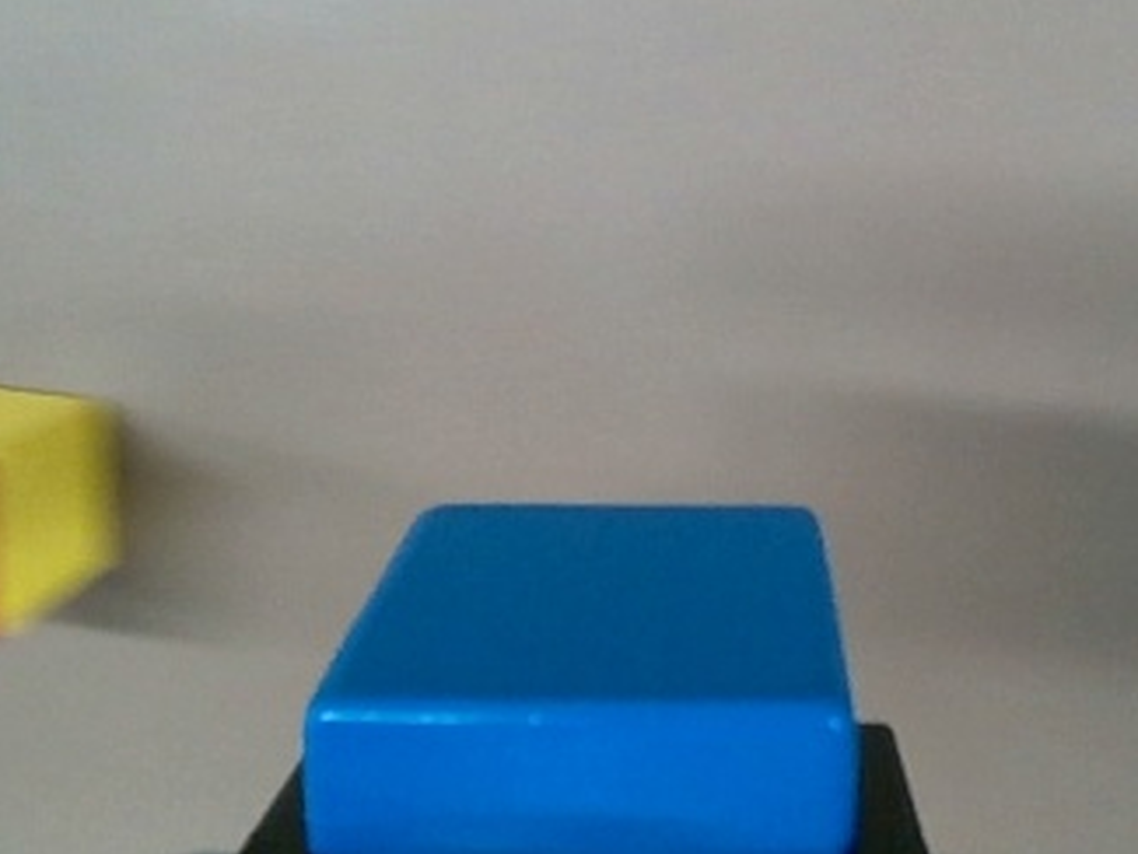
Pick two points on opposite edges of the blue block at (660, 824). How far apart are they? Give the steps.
Actual size ~ 4.9 cm
Edge pixels: (309, 824), (852, 824)
Size in pixels = 852 - 309 = 543 px
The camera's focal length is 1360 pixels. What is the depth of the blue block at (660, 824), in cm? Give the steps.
Depth = focal length * actual size / size in pixels = 1360 * 4.9 / 543 = 12.3 cm
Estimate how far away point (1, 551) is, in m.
0.330
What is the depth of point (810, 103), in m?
0.330
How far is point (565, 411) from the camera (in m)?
0.354
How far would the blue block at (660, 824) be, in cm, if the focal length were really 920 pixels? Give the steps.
Depth = focal length * actual size / size in pixels = 920 * 4.9 / 543 = 8.3 cm
